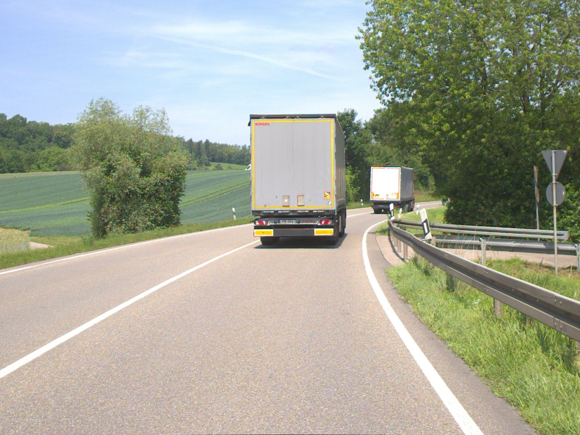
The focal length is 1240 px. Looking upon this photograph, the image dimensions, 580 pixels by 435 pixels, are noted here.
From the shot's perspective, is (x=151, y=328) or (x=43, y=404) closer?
(x=43, y=404)

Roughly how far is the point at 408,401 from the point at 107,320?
268 inches

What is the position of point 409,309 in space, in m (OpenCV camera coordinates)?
(1.66, 1.27, 17.31)

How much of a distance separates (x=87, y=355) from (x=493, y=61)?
118 feet

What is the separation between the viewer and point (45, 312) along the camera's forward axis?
1664 centimetres

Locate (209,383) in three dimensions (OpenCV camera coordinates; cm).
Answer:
(-67, 136, 1025)

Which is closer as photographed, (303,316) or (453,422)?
(453,422)

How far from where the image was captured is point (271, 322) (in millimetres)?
15296

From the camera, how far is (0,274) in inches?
984

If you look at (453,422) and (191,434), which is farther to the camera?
(453,422)

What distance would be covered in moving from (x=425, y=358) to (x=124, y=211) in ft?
213

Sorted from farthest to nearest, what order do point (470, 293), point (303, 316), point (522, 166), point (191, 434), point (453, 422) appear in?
point (522, 166) > point (470, 293) > point (303, 316) > point (453, 422) > point (191, 434)

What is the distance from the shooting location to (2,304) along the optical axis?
1788cm

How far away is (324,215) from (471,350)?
1091 inches

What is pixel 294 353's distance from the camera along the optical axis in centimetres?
1223

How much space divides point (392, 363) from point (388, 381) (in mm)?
1174

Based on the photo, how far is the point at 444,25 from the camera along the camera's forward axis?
1817 inches

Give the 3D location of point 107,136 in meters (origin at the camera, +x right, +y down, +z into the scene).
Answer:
(-11.27, -4.95, 76.83)

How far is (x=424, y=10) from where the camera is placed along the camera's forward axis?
4956 centimetres

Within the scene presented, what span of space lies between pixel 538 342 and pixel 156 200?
66151mm

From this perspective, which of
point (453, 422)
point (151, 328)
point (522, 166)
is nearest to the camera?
point (453, 422)

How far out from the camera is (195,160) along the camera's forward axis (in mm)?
77377

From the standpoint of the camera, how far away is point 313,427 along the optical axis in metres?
8.36
